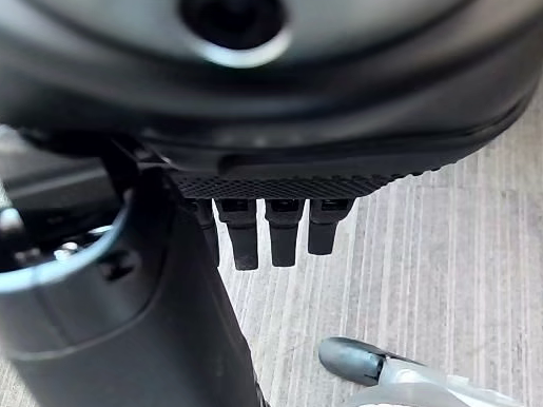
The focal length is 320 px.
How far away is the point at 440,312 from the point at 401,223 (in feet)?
0.582

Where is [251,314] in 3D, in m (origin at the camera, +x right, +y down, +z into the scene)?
(-0.041, 0.225, 0.629)

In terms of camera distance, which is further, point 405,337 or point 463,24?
point 405,337

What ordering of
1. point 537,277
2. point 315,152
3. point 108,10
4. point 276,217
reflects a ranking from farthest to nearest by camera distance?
point 537,277 → point 276,217 → point 315,152 → point 108,10

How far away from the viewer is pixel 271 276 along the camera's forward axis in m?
0.645

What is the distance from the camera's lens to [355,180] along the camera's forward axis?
0.283 feet

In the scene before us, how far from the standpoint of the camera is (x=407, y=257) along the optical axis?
0.600 metres

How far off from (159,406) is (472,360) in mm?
632

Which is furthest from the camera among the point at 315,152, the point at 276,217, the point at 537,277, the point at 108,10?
the point at 537,277

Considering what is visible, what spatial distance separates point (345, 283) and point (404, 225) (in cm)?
16.4

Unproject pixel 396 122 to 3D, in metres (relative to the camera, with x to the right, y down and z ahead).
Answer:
(0.025, -0.016, 0.063)

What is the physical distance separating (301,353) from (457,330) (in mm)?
282

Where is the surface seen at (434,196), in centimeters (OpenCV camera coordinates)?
(32.5, -1.3, 62.7)

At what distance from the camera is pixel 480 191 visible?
61.2 cm

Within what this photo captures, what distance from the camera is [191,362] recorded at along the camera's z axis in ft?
0.216

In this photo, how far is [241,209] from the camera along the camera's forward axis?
130 mm

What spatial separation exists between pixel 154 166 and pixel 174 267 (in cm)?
2.1

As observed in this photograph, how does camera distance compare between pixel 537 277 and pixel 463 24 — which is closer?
pixel 463 24

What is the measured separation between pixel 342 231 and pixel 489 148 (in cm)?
33.9

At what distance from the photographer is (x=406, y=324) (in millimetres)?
564

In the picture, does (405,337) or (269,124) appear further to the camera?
(405,337)

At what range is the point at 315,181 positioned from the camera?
0.087 meters

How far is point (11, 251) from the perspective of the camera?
0.054 metres
